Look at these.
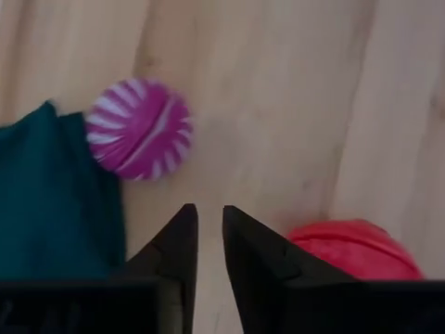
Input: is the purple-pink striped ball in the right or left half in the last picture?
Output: left
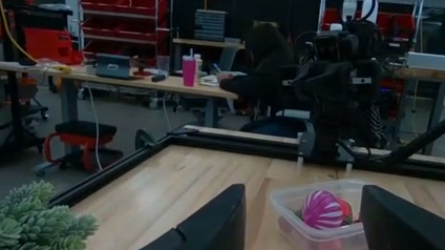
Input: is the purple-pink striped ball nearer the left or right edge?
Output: right
